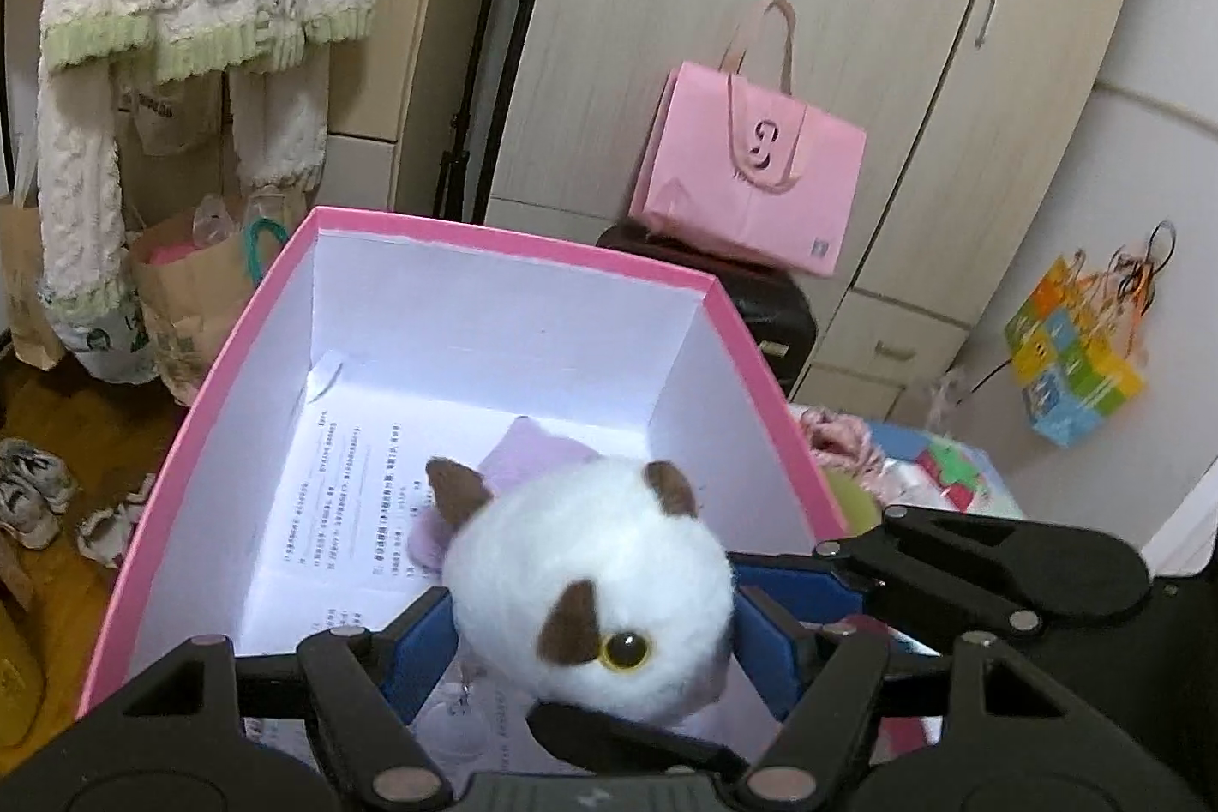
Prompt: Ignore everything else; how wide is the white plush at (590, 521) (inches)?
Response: about 2.6 inches

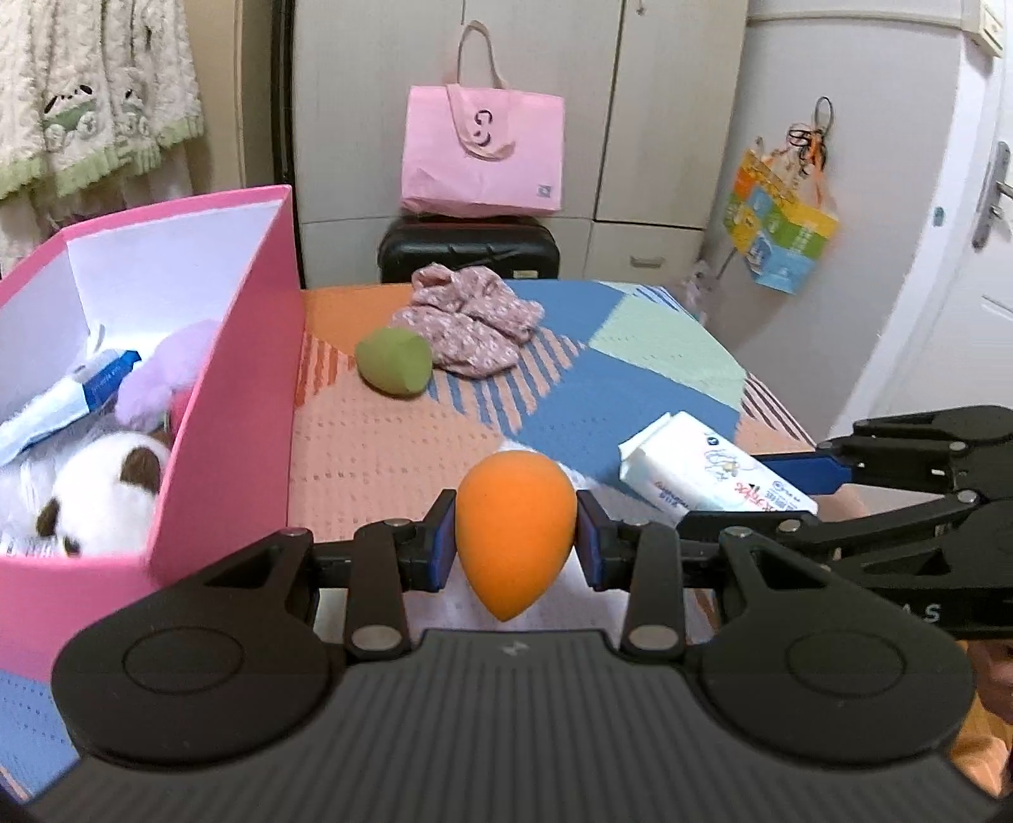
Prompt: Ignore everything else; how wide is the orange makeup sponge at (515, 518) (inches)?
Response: about 1.3 inches

